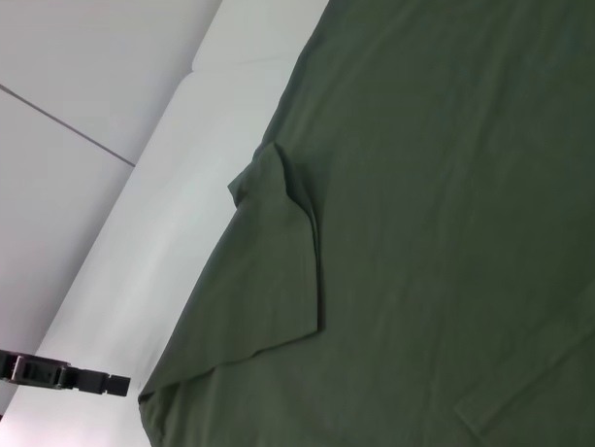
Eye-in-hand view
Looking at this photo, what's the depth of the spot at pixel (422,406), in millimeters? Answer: Approx. 335 millimeters.
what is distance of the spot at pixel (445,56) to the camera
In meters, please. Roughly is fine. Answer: Approx. 0.46 meters.
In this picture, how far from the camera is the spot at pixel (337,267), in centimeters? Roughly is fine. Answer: Approx. 44 centimeters.
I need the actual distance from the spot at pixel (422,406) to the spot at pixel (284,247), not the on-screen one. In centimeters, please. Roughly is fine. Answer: Approx. 20 centimeters.
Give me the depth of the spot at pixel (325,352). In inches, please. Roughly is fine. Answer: Approx. 16 inches.
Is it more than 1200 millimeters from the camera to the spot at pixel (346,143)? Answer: Nope.
